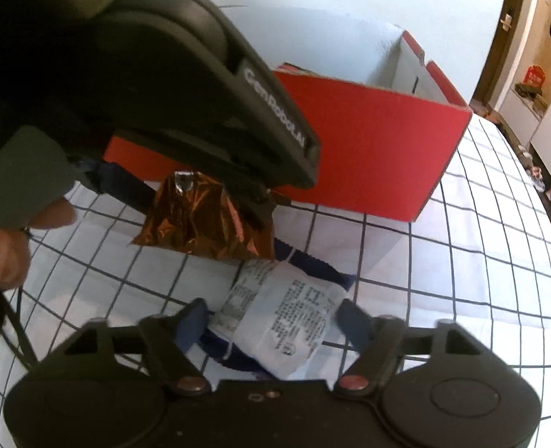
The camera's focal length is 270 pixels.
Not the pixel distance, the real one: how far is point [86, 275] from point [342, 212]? 20.1 centimeters.
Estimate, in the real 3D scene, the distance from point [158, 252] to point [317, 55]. 28.9 centimeters.
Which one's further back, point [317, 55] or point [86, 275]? Point [317, 55].
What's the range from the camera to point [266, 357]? 12.9 centimeters.
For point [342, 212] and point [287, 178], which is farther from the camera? Point [342, 212].
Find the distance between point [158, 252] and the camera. 18.0 centimeters.
